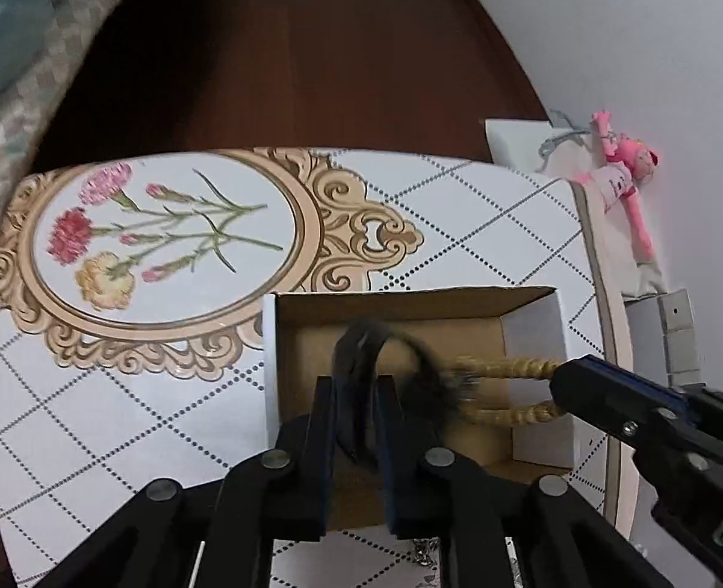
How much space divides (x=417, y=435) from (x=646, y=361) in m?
0.874

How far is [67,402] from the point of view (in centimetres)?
19.2

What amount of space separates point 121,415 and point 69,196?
0.606 feet

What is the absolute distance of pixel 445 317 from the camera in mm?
258

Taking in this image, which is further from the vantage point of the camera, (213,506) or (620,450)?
(620,450)

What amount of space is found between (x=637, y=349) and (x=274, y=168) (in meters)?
0.868

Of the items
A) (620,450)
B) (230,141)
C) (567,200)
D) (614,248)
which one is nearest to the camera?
(620,450)

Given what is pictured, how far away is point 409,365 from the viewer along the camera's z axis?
0.821 feet

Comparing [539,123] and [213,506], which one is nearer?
[213,506]

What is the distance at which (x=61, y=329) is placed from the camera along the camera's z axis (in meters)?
0.204

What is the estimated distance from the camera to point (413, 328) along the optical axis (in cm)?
25.8

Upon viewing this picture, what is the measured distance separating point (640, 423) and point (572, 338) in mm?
223

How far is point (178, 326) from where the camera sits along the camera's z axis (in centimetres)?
22.7

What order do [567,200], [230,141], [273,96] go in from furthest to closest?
1. [273,96]
2. [230,141]
3. [567,200]

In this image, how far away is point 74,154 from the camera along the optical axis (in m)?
0.660

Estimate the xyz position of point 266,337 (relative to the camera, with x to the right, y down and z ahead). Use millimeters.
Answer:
(-44, 21, 169)

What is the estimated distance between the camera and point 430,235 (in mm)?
284

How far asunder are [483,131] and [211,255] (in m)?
0.929

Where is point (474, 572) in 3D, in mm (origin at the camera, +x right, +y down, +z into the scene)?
(20, 47, 47)

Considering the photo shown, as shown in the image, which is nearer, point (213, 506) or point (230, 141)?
point (213, 506)

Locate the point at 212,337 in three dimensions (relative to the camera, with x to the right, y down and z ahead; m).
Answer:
(-0.099, 0.029, 0.230)

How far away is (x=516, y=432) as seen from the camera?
24.6 cm

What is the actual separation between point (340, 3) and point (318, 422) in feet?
4.504
